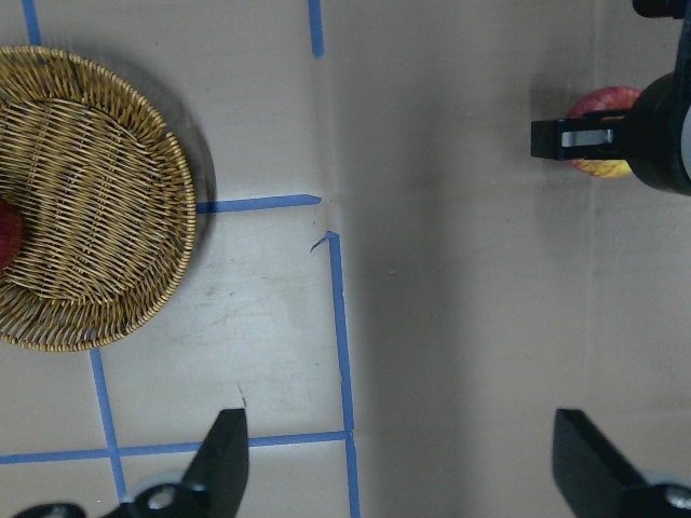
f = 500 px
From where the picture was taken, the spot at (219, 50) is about 42.0 cm away.
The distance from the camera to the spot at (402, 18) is 41.9 cm.
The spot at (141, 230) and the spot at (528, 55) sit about 36.9 cm from each other.
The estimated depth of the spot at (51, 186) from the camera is 43.1 cm.
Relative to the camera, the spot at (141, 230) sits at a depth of 44.3 cm.
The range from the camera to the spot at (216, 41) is 41.8 cm.
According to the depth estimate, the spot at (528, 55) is 42.7 cm from the camera.
